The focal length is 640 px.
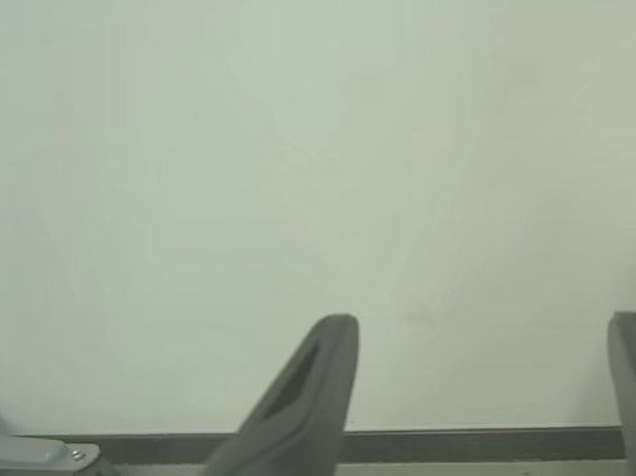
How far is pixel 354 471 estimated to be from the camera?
30.74 inches

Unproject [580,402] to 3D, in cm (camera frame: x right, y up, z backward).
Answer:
(28.4, -18.0, -64.4)

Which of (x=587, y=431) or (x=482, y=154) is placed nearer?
(x=482, y=154)

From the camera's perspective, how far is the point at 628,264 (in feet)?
1.823

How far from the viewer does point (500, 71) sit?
1.748ft

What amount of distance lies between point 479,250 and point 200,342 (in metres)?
0.358

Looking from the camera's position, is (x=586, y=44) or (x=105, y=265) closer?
(x=586, y=44)

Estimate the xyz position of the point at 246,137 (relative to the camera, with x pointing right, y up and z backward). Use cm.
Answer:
(-6.1, 9.3, -65.4)

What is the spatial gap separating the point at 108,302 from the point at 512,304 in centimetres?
46.5

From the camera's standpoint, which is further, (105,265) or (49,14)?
(105,265)

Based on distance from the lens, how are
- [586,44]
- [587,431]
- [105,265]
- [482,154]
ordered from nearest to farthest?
[586,44]
[482,154]
[587,431]
[105,265]

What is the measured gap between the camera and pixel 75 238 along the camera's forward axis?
2.576ft

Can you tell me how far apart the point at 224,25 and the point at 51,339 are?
467mm

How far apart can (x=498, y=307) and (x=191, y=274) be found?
0.336m

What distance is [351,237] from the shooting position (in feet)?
2.159

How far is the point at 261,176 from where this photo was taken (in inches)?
26.23

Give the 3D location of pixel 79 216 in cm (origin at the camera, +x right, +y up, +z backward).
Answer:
(-24.2, 1.9, -77.0)

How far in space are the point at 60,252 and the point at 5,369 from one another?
0.225 metres

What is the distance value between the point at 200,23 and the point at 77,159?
209 millimetres

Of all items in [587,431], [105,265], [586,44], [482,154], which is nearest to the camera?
[586,44]

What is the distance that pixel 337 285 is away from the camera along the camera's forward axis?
69.0 centimetres

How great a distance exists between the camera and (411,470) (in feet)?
2.461

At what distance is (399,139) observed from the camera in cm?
59.4
